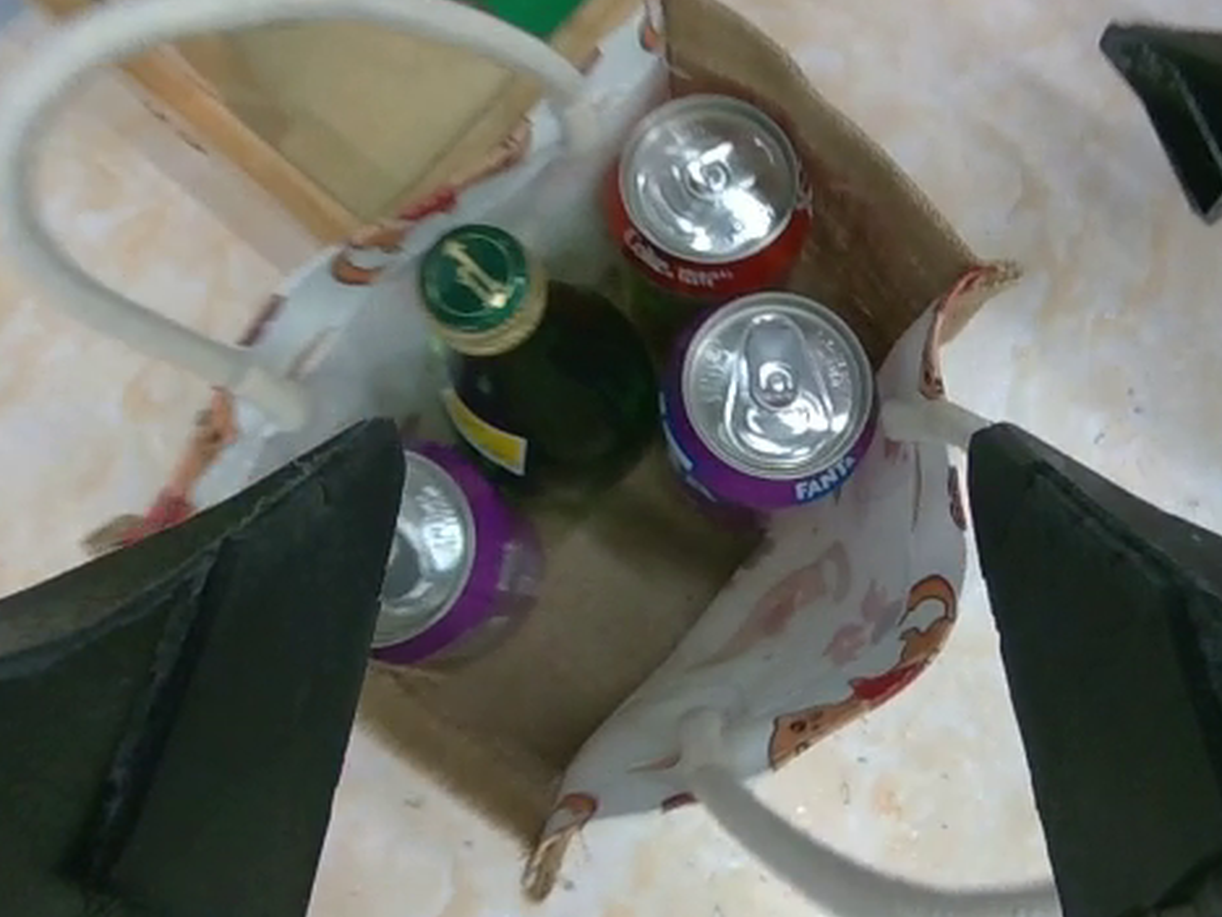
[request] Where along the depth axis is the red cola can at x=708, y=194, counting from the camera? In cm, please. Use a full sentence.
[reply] The distance between the lens and the red cola can at x=708, y=194 is 30.3 centimeters.
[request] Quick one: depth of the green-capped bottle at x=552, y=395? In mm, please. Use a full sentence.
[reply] The z-distance from the camera to the green-capped bottle at x=552, y=395 is 282 millimeters.
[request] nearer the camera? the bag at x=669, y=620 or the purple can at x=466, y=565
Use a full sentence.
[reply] The bag at x=669, y=620 and the purple can at x=466, y=565 differ in depth, and the closer of them is the purple can.
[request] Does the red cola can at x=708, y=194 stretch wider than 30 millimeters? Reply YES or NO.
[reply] YES
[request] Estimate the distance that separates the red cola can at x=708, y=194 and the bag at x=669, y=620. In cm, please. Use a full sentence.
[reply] The direct distance between the red cola can at x=708, y=194 and the bag at x=669, y=620 works out to 16.7 centimeters.
